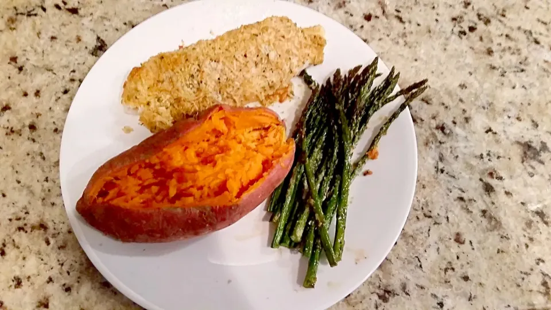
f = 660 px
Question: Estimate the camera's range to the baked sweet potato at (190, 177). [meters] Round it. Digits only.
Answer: 0.46

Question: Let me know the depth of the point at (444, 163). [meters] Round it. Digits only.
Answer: 0.56

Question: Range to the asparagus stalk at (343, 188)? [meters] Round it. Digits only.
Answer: 0.51

